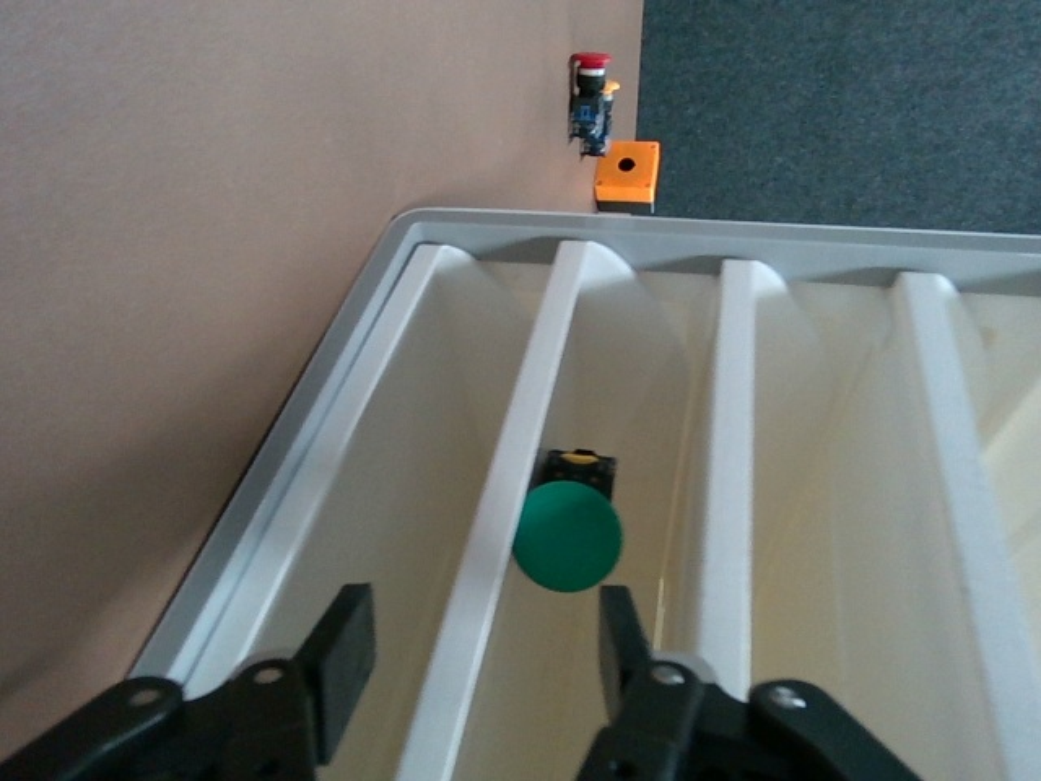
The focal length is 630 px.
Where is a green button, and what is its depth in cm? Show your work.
Pixel: (570, 529)
Opposite edges: (555, 589), (584, 485)
Apparent span = √((584 − 555)² + (589 − 485)²) = 108 px
True span ≈ 3.5 cm
Depth = focal length × true span ÷ apparent span = 630 × 3.5 ÷ 108 = 20.4 cm
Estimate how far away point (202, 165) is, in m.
0.173
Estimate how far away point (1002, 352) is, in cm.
26.0
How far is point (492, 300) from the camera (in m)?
0.301
